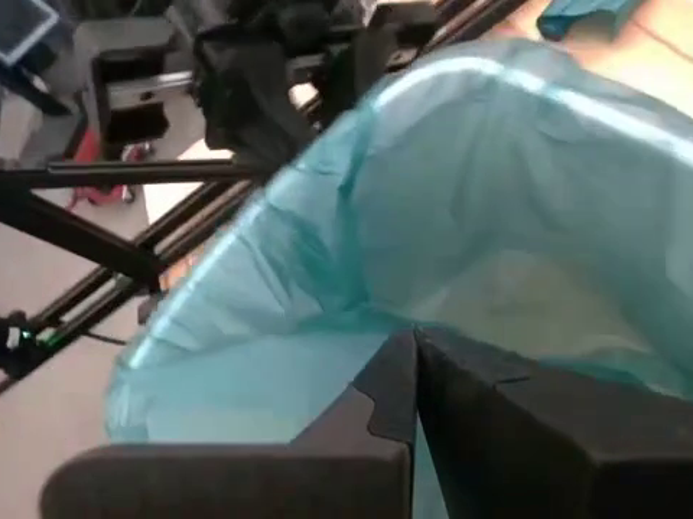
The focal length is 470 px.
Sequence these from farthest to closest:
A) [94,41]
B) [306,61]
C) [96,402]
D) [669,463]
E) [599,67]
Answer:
[96,402] → [599,67] → [306,61] → [94,41] → [669,463]

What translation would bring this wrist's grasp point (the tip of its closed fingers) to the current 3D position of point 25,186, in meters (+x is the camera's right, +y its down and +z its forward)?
(-0.341, -0.093, 0.378)

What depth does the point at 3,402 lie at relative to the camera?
81.86 inches

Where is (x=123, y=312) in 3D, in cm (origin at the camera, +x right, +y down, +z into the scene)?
(-32.4, 7.7, 69.3)

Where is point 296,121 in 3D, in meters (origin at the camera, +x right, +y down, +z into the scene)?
(-0.022, -0.061, 0.207)

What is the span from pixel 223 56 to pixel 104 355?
1.966m

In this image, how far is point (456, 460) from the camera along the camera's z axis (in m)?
0.072

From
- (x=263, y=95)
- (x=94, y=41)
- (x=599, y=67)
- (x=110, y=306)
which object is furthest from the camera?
(x=110, y=306)

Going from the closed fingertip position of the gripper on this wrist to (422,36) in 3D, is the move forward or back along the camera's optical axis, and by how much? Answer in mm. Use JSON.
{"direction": "forward", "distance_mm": 154}

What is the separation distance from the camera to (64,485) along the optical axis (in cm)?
3.7

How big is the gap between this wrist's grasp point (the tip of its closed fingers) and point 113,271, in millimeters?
660

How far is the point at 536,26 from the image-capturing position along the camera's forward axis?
498 mm

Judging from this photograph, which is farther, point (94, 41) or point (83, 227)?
point (83, 227)

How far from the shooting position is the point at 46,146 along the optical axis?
206.8 centimetres

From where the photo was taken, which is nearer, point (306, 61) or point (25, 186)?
point (306, 61)

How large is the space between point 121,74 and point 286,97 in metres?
0.065

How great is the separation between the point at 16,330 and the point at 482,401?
79.6cm

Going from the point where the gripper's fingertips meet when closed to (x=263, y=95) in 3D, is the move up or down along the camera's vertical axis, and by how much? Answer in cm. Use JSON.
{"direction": "up", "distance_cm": 9.0}

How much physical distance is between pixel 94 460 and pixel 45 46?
8.387 ft

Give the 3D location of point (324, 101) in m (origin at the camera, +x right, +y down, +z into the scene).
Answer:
(-0.012, -0.087, 0.257)

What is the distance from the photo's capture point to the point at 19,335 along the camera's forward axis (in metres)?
0.687

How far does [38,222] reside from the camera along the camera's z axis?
1.722 ft

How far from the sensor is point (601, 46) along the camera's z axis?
461 millimetres

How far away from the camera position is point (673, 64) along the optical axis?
0.417 meters

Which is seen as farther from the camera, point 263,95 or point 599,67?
point 599,67

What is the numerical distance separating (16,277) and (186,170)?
2.448 meters
